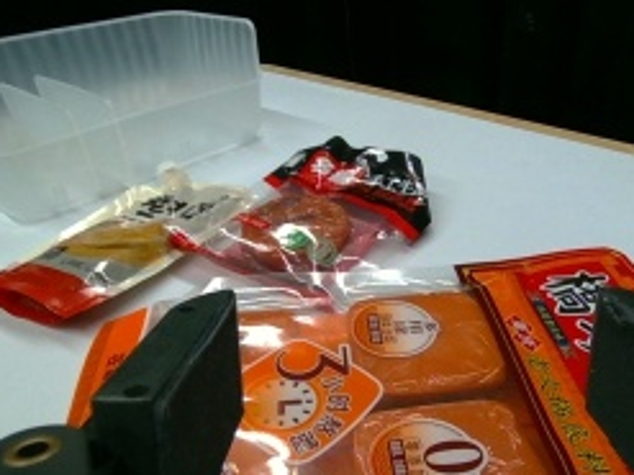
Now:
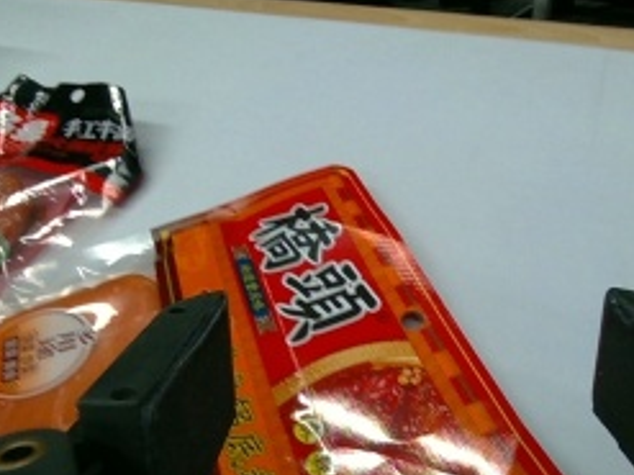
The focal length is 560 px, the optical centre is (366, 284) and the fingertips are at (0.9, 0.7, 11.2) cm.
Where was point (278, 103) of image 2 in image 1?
[535, 195]
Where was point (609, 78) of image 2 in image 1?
out of view
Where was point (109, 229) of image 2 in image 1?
[407, 261]
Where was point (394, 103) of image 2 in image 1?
out of view
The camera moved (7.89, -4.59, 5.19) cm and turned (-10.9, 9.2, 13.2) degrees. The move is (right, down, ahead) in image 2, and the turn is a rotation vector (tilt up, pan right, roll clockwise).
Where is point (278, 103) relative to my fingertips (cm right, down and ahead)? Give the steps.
Match in image 1: (535, 195)
Lens distortion: small
Corrected for the turn = (535, 195) rotated by (10.9, -9.2, -13.2) degrees = (410, 59)
Parallax in x = 410 − 278 = 132 px
Pixels from centre = 410 − 366 = 44 px
Depth = (focal length × move right − pixels from centre × move ahead) ÷ parallax = (560 × 7.89 − 44 × 5.19) ÷ 132 = (4418.4 − 228.36) ÷ 132 = 4190.04 ÷ 132 = 31.7 cm
Right of the camera = (x − centre x) × depth ÷ focal length = (278 − 366) × 31.7 ÷ 560 = -5.0 cm
Down from the camera = (y − centre y) × depth ÷ focal length = (103 − 284) × 31.7 ÷ 560 = -10.2 cm
From the fingertips = (right, down, depth) − fingertips = (-5.0, -10.2, 31.7) − (0.9, 0.7, 11.2) = (-5.9, -10.9, 20.5) cm
Between the fingers? no
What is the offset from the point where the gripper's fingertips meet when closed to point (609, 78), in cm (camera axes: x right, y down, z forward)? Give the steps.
Match in image 1: out of view, so can't triangulate
Depth by eye ≈ 29.9 cm
Right of the camera ≈ 13.1 cm
Down from the camera ≈ -11.1 cm
From the fingertips = (right, down, depth) − fingertips = (13.1, -11.1, 29.9) − (0.9, 0.7, 11.2) = (12.2, -11.8, 18.7) cm
Between the fingers? no
